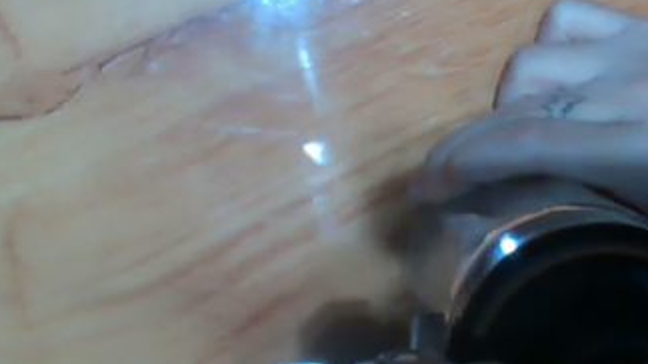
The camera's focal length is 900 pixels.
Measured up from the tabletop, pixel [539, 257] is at 11.7 centimeters.
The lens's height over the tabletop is 28.9 centimeters.
